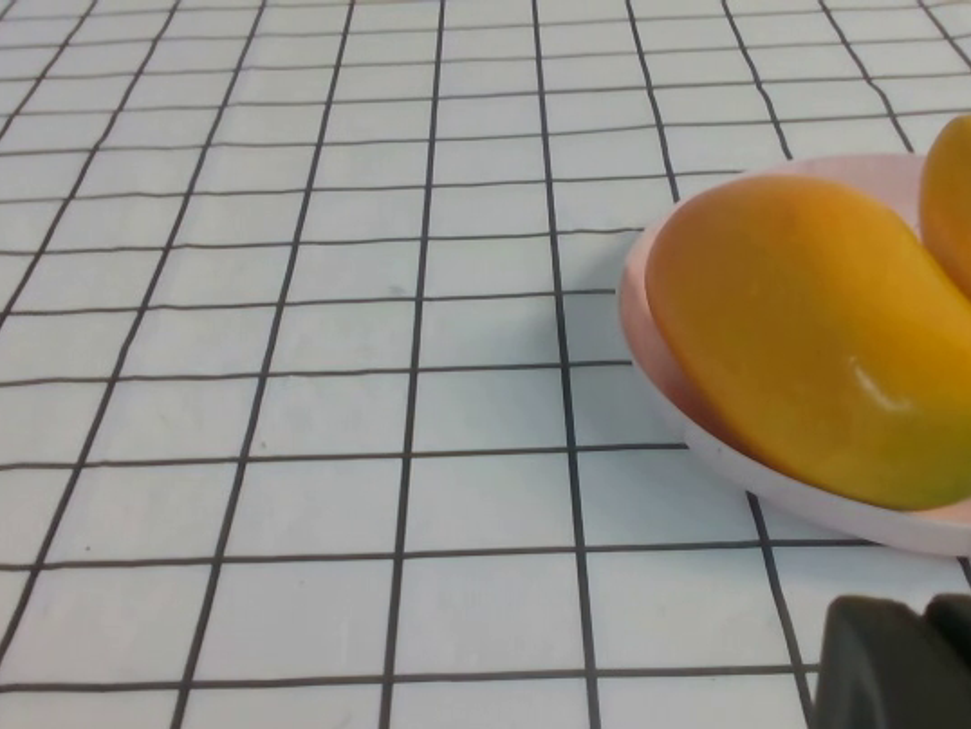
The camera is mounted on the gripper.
Q1. Can you tell whether the mango at [849, 369] is broader than 5 cm?
Options: Yes | No
A1. Yes

